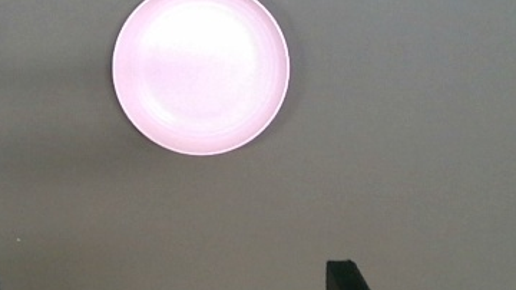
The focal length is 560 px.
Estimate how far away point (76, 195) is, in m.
0.667
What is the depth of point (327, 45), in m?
0.630
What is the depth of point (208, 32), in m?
0.623
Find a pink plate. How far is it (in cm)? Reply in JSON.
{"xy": [201, 53], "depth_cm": 62.8}
